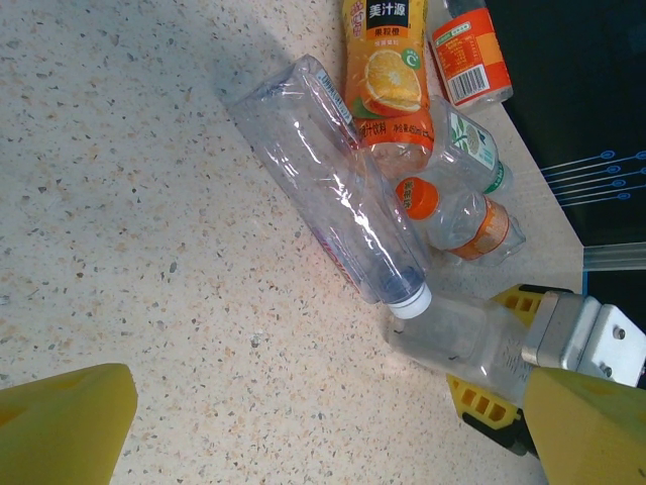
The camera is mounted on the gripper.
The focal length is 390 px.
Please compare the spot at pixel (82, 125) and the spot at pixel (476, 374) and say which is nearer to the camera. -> The spot at pixel (82, 125).
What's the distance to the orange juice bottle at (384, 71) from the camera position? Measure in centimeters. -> 25.6 cm.
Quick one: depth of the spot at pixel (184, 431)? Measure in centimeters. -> 19.1 cm.
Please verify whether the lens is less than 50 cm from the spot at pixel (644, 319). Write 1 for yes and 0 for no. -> 0
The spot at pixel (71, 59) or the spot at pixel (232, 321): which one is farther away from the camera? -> The spot at pixel (232, 321).
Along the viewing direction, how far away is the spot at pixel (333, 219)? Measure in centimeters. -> 23.4 cm.
